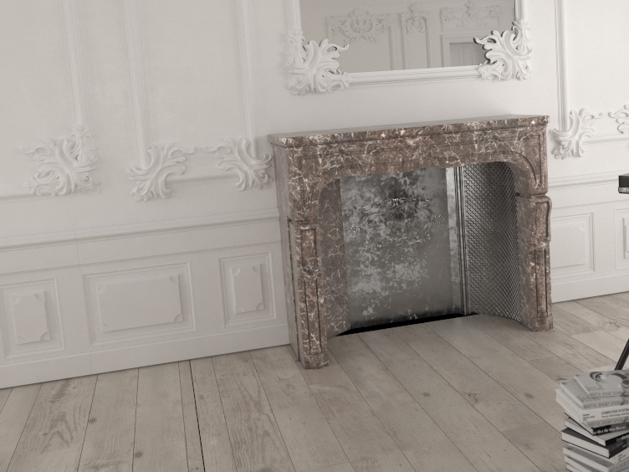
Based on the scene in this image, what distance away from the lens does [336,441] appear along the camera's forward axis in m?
3.17

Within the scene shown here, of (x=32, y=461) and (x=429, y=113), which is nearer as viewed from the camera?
(x=32, y=461)

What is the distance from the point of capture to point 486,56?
14.4ft

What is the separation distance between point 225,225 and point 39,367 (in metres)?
1.24

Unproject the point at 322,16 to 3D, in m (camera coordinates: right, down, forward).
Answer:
(0.04, -1.25, 4.15)

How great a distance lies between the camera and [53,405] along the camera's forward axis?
12.6 feet

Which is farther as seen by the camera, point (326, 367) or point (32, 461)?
point (326, 367)

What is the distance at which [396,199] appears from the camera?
14.9ft

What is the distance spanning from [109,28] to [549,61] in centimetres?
261

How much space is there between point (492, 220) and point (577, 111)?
91 cm

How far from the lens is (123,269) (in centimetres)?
416

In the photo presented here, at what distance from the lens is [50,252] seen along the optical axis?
405 cm

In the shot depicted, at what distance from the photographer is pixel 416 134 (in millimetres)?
3890

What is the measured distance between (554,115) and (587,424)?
8.26 ft

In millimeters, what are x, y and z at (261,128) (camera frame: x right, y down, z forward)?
(-301, -610, 4187)

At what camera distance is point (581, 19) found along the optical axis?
14.7 feet

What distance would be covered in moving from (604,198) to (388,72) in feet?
5.48

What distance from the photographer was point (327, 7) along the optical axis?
4152 mm

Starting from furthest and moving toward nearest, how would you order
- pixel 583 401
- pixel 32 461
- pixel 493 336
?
1. pixel 493 336
2. pixel 32 461
3. pixel 583 401

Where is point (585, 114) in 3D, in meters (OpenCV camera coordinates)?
(1.72, -0.77, 4.58)

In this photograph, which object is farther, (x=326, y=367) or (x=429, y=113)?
(x=429, y=113)

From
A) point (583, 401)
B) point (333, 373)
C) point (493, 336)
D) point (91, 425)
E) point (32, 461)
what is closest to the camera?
point (583, 401)

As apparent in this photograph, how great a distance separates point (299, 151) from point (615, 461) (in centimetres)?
206
